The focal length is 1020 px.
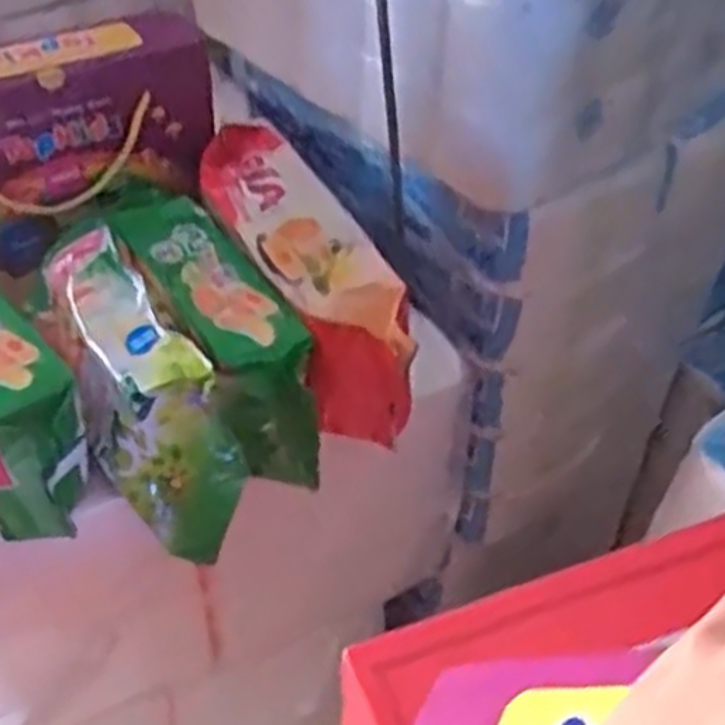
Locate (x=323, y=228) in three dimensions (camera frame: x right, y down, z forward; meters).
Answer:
(-0.029, -0.097, 0.747)

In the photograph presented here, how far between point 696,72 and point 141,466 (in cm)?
60.7

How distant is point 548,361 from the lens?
1.024 meters

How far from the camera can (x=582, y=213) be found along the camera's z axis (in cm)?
89.7

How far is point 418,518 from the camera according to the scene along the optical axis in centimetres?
88.9

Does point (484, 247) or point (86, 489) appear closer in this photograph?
point (86, 489)

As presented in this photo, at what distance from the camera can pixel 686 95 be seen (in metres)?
0.933

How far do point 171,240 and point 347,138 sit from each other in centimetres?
31.8

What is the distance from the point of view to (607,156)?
88.8cm

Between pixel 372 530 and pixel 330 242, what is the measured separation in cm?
26.8

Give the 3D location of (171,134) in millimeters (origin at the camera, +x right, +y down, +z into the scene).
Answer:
(-153, -181, 815)

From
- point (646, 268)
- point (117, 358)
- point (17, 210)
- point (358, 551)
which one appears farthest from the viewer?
point (646, 268)

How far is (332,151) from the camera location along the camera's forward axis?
1019mm

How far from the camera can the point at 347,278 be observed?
2.332 feet

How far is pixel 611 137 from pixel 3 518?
0.579 m

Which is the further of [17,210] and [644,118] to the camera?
[644,118]

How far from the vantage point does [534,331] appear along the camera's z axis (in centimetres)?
98.5

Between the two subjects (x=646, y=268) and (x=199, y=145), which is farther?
(x=646, y=268)

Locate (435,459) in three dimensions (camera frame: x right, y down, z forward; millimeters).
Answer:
(61, 81, 848)

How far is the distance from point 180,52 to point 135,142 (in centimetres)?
7.8

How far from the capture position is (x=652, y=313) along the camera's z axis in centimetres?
107.1

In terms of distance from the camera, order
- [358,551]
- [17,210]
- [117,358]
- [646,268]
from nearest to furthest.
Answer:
[117,358], [17,210], [358,551], [646,268]

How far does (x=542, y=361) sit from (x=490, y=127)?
27.5cm
